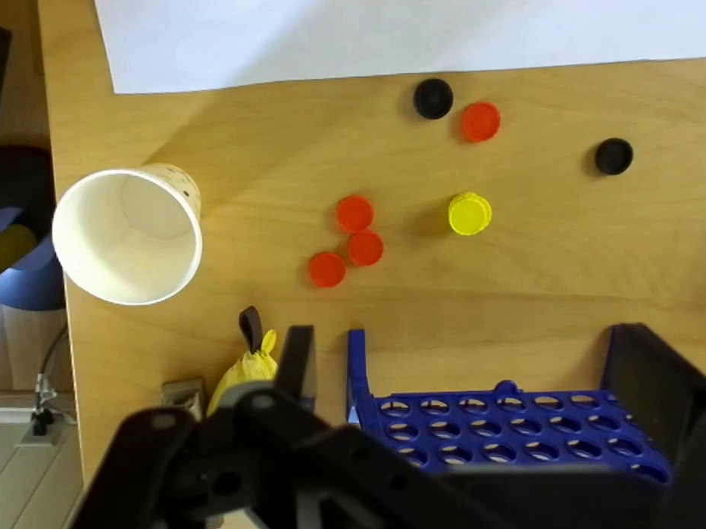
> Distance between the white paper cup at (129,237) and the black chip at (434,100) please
26.6 centimeters.
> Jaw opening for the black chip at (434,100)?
3.2 centimeters.
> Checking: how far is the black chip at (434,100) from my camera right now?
44.2 centimeters.
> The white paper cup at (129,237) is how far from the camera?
44.2 centimeters.
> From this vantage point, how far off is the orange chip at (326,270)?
48.6 centimeters.
